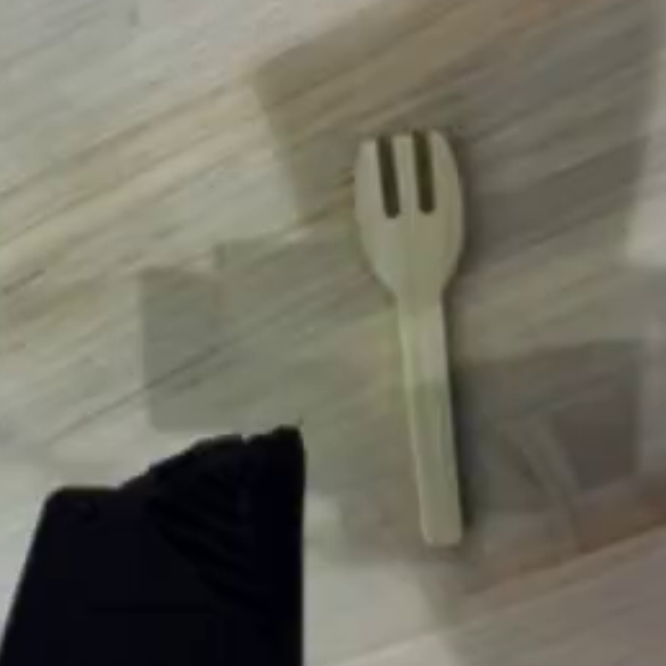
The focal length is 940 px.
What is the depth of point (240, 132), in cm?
22.5
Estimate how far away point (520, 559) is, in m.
0.268
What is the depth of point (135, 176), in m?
0.229
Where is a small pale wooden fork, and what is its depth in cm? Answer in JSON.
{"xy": [407, 181], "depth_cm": 22.6}
